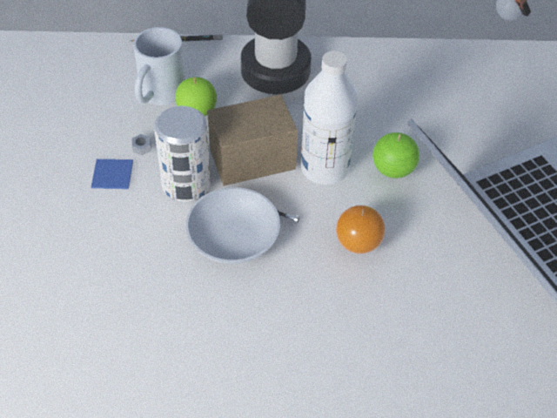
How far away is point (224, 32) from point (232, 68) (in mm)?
1073

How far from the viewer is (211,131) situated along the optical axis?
1.192 meters

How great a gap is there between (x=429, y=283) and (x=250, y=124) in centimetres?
31.3

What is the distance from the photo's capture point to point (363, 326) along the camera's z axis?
1063 millimetres

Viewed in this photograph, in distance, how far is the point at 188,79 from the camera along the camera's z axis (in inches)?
49.37

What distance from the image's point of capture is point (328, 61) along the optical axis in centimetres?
107.0

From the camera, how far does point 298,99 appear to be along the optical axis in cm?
130.7

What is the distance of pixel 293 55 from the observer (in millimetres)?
1296

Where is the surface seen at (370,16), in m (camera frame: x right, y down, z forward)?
(0.255, -0.533, 2.437)

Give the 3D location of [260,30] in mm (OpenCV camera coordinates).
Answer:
(-25, -249, 1227)

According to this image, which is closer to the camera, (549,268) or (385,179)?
(549,268)

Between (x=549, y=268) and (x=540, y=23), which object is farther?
(x=540, y=23)

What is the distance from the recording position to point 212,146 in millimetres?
1207

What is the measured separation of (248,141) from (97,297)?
0.276 metres

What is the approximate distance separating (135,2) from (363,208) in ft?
5.112

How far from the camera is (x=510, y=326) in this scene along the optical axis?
41.97 inches

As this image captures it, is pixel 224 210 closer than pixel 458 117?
Yes
